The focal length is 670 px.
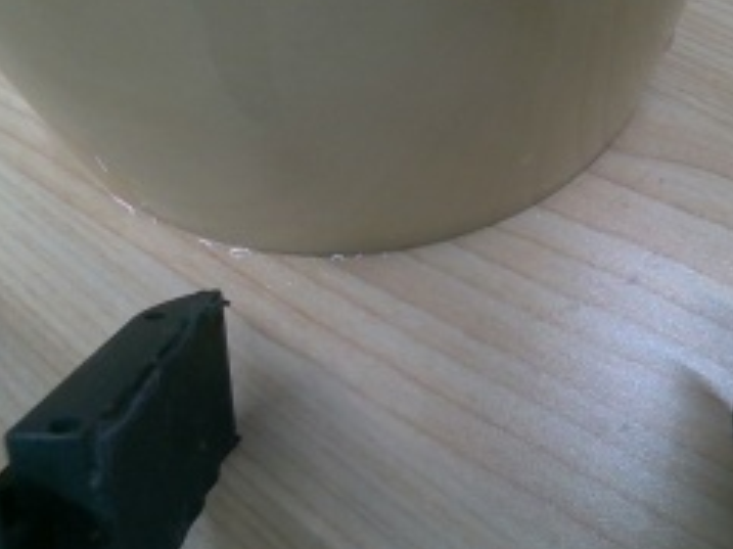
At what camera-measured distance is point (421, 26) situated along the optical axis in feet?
0.243

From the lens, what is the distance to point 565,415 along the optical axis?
101mm

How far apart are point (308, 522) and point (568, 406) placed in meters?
0.043

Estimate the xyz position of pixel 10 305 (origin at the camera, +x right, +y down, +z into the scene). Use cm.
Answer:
(-6.0, 0.5, 11.9)

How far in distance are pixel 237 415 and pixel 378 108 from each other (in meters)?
0.053

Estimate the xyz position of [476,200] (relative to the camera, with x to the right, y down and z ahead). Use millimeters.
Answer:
(19, -12, 110)

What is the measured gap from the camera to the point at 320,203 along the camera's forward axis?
104mm

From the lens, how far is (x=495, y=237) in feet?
0.387

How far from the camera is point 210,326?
82 mm

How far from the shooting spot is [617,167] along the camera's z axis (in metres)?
0.123

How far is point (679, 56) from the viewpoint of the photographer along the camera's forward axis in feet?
0.447

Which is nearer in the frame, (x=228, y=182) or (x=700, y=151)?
(x=228, y=182)

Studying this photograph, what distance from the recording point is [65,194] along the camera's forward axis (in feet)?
0.427

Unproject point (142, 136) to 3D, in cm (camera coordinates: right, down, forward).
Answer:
(-3.2, -2.0, 9.8)

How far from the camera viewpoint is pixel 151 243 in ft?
0.404

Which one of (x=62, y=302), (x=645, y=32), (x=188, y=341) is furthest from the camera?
(x=62, y=302)

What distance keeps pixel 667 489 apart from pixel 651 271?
3.7 centimetres

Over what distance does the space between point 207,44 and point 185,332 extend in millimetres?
32

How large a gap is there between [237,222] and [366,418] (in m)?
0.039

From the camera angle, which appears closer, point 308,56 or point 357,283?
point 308,56

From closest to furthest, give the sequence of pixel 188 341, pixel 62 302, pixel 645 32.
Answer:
pixel 188 341
pixel 645 32
pixel 62 302

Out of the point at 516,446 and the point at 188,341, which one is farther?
the point at 516,446

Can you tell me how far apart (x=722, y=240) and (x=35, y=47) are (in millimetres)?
111
